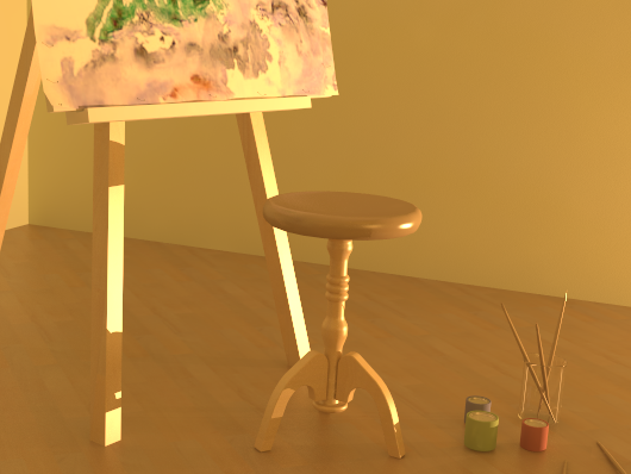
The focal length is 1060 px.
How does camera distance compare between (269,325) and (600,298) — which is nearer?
(269,325)

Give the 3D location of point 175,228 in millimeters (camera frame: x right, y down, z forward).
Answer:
(-585, -37, 4387)

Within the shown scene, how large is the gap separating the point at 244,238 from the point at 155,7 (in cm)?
196

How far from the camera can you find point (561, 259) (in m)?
3.86

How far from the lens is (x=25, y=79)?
112 inches

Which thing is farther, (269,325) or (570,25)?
(570,25)

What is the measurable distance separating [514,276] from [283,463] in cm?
186

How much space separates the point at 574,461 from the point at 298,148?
2.04 metres

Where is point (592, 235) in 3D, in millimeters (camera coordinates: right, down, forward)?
(977, -5, 3805)

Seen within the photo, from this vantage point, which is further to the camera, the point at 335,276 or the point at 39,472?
the point at 335,276

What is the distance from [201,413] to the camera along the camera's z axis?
2535 millimetres

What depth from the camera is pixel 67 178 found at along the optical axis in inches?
178

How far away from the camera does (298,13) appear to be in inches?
112

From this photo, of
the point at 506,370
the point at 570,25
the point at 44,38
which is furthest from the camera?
the point at 570,25

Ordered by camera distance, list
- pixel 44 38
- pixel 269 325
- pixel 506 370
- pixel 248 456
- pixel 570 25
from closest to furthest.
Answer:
pixel 44 38
pixel 248 456
pixel 506 370
pixel 269 325
pixel 570 25

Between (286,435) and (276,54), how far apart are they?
0.99m

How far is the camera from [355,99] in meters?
4.02

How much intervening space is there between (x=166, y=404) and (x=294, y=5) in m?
1.10

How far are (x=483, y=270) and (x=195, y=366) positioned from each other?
146 cm

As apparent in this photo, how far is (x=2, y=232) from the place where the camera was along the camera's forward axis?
3.07m

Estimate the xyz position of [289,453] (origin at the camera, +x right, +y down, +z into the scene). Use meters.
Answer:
(-0.06, 0.48, 2.34)

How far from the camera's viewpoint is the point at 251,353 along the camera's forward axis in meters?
3.02

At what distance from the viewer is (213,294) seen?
143 inches
